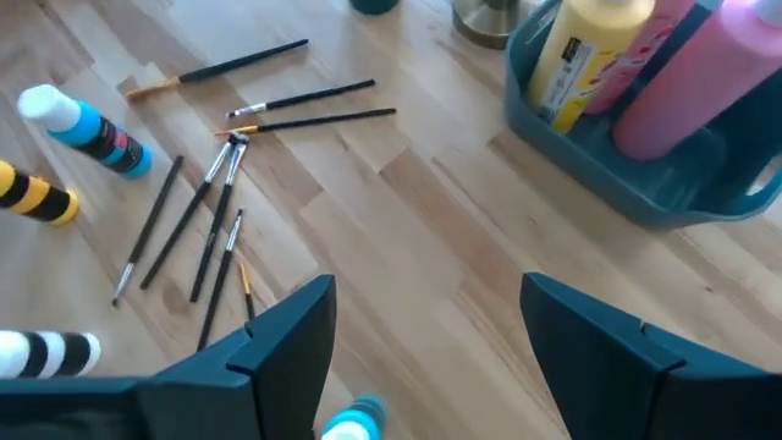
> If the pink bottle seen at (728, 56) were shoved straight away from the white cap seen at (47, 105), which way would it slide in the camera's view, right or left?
Right.
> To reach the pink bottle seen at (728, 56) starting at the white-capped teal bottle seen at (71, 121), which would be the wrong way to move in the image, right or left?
Left.
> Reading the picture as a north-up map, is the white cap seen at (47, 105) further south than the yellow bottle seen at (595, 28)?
Yes.
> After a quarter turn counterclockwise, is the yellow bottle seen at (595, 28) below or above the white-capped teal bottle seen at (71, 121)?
Above.
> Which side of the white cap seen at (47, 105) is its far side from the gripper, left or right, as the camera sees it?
Left.
